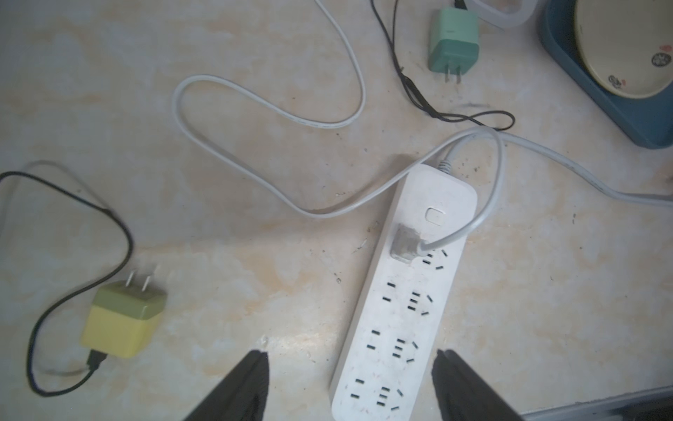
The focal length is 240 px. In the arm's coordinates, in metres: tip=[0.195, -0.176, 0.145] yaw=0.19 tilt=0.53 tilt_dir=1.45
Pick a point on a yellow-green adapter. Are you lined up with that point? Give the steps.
Yellow-green adapter: pixel (122, 323)
Going straight down, the gripper lands at: (315, 276)
Offset right in the picture ~ -0.147 m
Offset up in the picture ~ -0.023 m
Picture right, in the arm's axes = (cos(yaw), sin(yaw)) = (cos(0.19), sin(0.19)) = (0.982, 0.189)
Picture up, in the arm's axes = (-sin(yaw), cos(yaw)) = (-0.189, 0.982)
Move = offset right * picture right + offset up * picture up = -0.147 * (0.982, 0.189) + (-0.023) * (-0.189, 0.982) = (-0.140, -0.050) m
Goal = tip + move = (0.195, -0.176) + (-0.140, -0.050) = (0.055, -0.226) m
Distance to move = sqrt((-0.140)**2 + (-0.050)**2) = 0.149 m
Lined up (within 0.02 m)? 0.149 >= 0.02, so no
